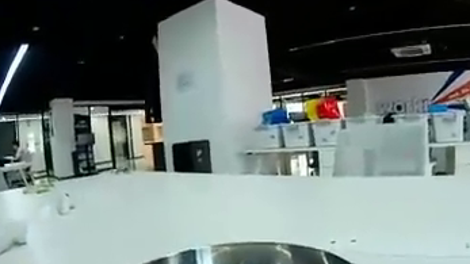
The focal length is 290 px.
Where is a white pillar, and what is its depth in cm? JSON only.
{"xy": [214, 67], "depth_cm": 294.0}
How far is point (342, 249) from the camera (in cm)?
42.8
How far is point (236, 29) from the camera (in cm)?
317.9
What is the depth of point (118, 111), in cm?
559.9
